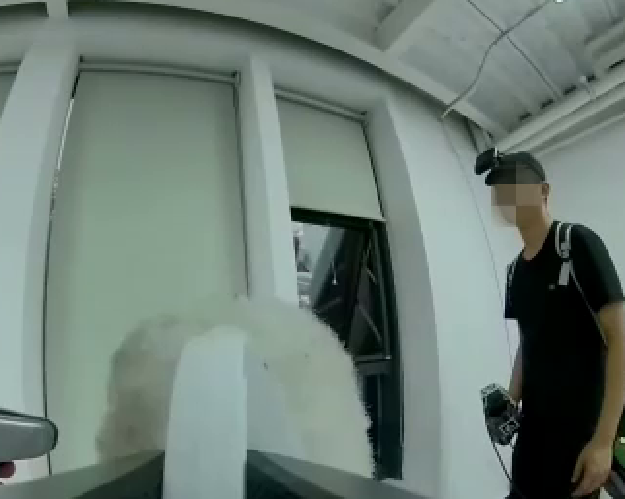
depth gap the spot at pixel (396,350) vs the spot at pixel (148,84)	306 millimeters
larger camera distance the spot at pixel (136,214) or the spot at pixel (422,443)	The spot at pixel (422,443)
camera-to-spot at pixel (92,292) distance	842 millimeters
